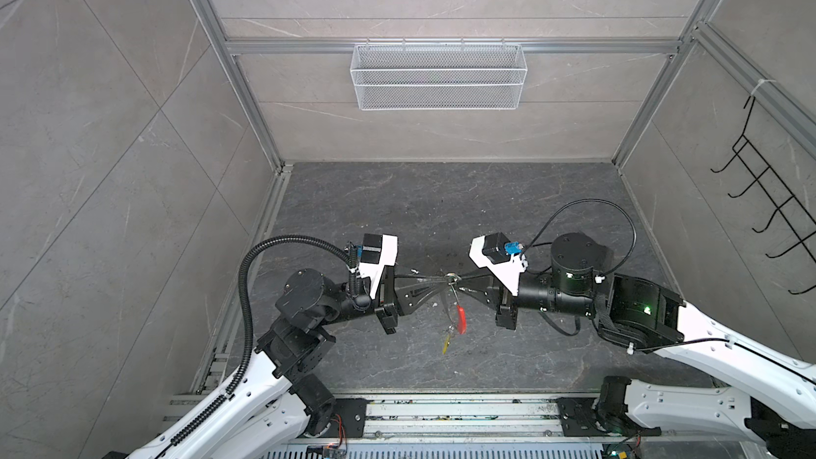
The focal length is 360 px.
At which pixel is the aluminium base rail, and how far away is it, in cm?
(389, 416), 76.4 cm
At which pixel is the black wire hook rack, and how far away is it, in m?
(767, 180), 0.734 m
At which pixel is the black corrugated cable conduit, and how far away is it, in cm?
(286, 239), 42.8 cm
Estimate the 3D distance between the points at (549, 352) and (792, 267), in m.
0.501
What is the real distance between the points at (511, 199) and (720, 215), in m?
0.519
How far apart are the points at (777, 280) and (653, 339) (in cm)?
51.6
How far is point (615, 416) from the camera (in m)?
0.647
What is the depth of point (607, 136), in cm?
119.4
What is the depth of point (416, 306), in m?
0.543
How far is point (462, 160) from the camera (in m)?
1.241
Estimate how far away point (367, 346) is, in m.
0.850
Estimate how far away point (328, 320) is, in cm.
50.1
